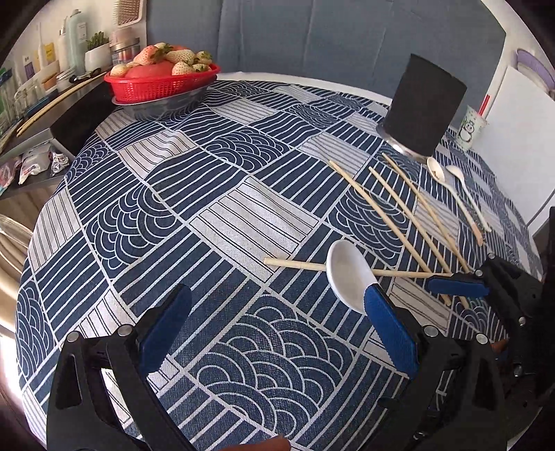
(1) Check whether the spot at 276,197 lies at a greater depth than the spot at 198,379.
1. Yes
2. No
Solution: 1
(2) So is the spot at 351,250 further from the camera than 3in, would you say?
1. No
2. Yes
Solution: 2
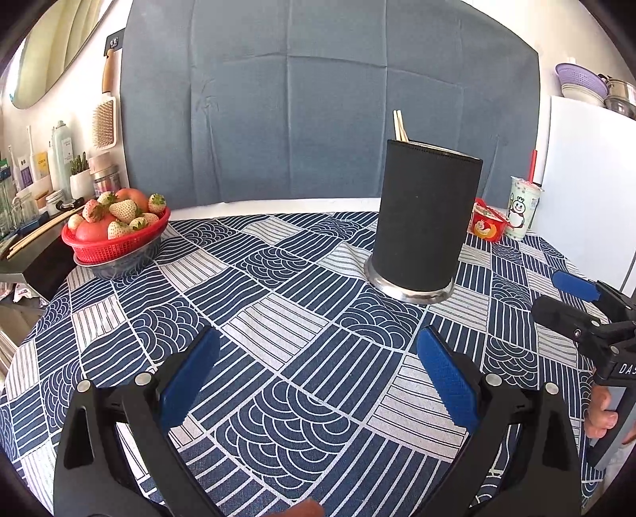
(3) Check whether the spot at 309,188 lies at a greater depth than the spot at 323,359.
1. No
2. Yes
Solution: 2
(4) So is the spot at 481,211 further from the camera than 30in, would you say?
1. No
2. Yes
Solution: 1
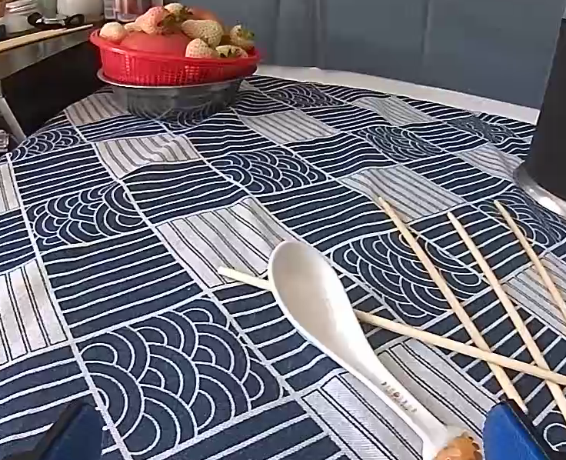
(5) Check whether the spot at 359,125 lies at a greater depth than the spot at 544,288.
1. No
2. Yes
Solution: 2
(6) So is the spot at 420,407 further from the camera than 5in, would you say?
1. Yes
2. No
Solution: 1
